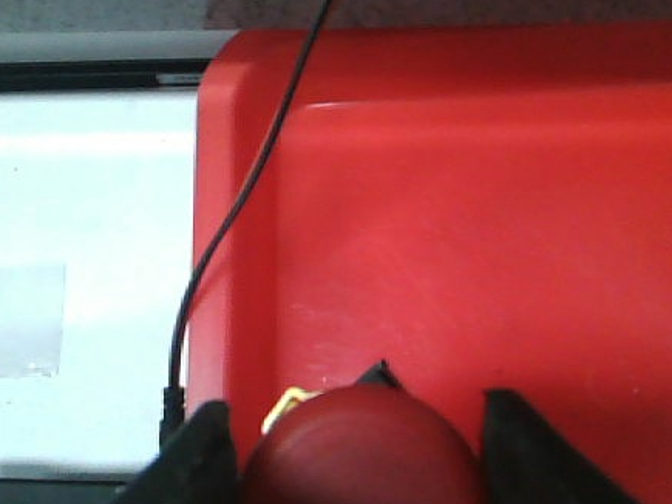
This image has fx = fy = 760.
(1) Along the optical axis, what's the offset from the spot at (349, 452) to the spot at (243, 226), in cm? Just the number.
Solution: 15.9
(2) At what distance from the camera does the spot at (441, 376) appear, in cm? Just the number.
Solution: 25.8
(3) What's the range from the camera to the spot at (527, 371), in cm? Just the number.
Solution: 25.7
